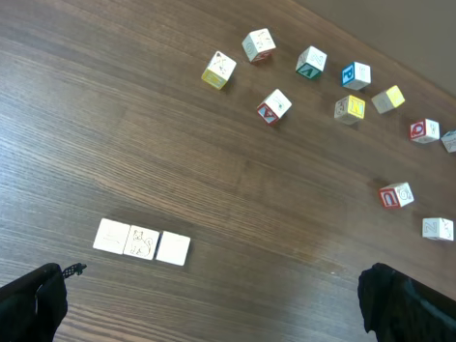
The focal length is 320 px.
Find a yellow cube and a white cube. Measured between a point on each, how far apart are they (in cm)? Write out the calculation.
Yellow cube: pixel (350, 105), depth ≈ 45.3 cm
White cube: pixel (438, 227), depth ≈ 47.2 cm
Difference across the image ≈ 23.0 cm
Depth difference = 47.2 - 45.3 = 1.9 cm
Straight-line distance = √(difference across the image² + depth difference²) = √(23.0² + 1.9²) = 23.1 cm
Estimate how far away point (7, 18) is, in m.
0.346
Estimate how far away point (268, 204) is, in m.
0.412
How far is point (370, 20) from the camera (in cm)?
49.3
